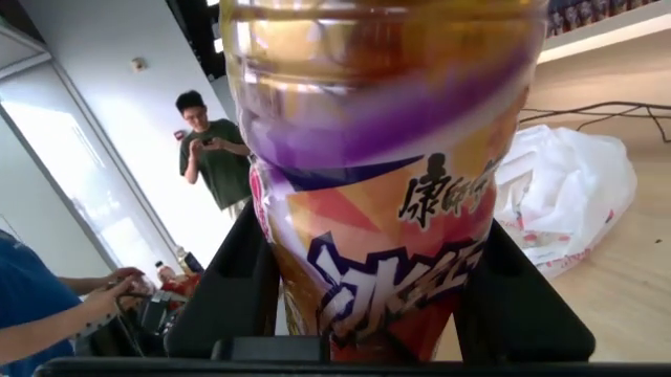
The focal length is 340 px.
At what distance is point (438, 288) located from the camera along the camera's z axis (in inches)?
3.22

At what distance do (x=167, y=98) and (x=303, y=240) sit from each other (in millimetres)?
3607

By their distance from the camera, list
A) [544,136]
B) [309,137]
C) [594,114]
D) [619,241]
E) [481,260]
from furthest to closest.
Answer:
[594,114]
[544,136]
[619,241]
[481,260]
[309,137]

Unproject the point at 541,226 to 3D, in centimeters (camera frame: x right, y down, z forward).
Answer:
(26.7, 4.9, 44.1)

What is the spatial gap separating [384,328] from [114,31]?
3867 millimetres

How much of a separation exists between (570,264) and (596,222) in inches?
2.08

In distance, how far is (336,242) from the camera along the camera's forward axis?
0.072 meters

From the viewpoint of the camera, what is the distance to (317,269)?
0.256 ft

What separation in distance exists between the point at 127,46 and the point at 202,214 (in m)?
1.680

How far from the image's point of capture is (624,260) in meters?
0.351

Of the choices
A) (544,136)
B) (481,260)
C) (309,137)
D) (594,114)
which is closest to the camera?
(309,137)

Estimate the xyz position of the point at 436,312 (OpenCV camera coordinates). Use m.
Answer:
(0.026, 0.031, 0.087)

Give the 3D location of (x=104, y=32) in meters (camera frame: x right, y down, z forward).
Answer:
(-2.063, -1.405, 3.050)

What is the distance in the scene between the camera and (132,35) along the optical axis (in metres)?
3.101

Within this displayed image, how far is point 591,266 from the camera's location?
364 mm

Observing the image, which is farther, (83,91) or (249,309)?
(83,91)

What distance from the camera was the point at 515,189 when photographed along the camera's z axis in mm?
561

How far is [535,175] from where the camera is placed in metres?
0.491

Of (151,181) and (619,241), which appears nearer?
(619,241)

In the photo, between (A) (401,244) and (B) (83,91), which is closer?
(A) (401,244)

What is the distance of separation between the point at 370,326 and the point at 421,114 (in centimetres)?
5.4

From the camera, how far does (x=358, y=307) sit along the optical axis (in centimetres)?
8.1
